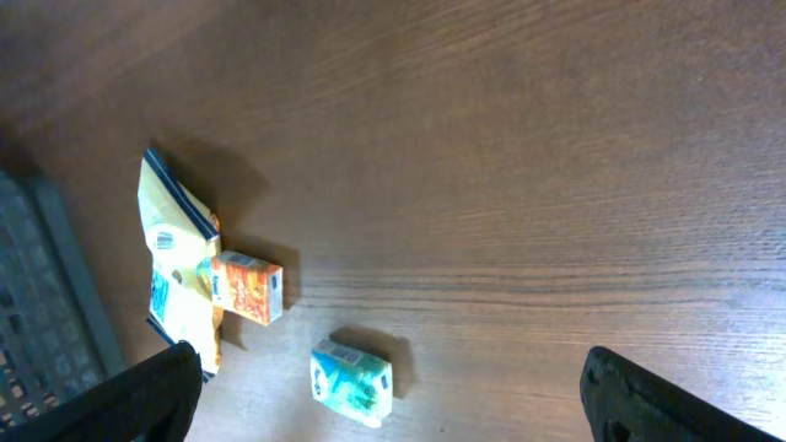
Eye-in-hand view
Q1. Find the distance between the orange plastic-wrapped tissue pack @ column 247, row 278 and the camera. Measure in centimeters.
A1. It's about 36.9 cm away.

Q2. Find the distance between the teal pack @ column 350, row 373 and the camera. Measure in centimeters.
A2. It's about 33.5 cm away.

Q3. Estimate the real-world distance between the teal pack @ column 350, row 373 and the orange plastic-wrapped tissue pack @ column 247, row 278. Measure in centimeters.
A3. Roughly 12.9 cm.

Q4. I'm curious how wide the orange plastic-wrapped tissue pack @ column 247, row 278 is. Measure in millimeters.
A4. I'd say 74 mm.

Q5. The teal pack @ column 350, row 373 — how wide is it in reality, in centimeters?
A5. I'd put it at 7.5 cm.

